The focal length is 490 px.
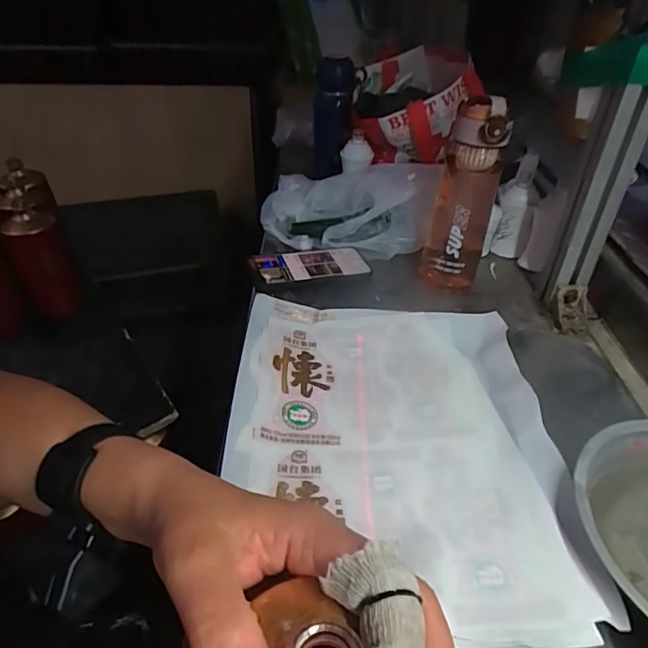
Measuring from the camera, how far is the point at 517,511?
40.0 cm

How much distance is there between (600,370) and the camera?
56.4 cm

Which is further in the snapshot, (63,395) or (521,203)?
(521,203)

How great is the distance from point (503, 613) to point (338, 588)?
0.724ft

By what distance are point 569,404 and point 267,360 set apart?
352 millimetres

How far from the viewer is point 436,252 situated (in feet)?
2.391

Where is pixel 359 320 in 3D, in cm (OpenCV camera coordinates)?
(4.3, -0.5, 58.7)

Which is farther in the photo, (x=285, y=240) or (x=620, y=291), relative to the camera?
(x=285, y=240)

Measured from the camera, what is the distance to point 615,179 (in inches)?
20.70

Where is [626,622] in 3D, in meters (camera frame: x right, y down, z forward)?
(0.202, 0.200, 0.327)

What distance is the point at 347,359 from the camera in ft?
1.813

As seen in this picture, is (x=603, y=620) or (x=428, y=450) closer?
(x=603, y=620)

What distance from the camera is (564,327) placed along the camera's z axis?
0.615 meters

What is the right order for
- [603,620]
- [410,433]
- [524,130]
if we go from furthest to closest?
[524,130], [410,433], [603,620]

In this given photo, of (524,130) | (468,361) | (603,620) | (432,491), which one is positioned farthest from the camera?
(524,130)

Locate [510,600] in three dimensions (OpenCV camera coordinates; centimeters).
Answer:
(13.0, 19.3, 34.1)

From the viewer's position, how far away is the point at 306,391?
0.510 m

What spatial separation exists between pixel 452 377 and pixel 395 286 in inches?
7.99

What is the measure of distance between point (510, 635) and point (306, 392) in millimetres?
269

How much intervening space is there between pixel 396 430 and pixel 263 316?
204 millimetres

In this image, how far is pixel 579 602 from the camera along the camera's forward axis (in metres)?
0.335

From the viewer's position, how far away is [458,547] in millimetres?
378

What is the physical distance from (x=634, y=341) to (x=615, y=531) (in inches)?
14.11
